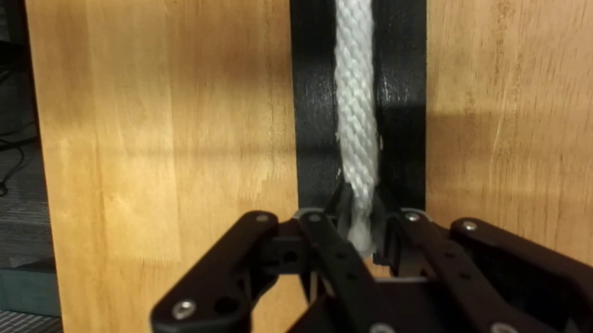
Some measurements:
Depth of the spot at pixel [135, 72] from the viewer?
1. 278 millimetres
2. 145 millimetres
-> 1
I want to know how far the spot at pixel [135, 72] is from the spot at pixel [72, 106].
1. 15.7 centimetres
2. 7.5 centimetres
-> 2
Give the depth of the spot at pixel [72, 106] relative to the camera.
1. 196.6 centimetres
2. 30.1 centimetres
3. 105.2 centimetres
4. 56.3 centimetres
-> 2
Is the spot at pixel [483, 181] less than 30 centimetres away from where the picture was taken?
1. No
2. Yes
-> 2
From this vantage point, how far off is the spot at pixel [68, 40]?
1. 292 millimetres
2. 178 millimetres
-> 1
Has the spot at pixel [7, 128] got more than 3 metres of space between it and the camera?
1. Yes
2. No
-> 2
